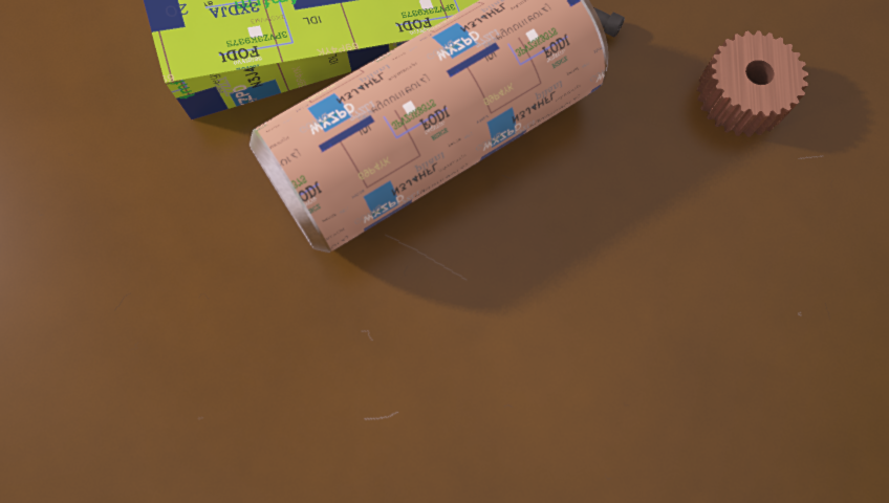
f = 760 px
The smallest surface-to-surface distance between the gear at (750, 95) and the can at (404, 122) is 4.4cm.
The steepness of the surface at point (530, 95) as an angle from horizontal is 56 deg.
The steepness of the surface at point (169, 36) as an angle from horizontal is 12 deg.
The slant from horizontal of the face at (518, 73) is 35 deg.
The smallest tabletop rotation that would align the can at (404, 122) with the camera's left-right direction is 33 deg.
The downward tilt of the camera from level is 73 deg.
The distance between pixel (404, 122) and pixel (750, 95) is 14.2cm.
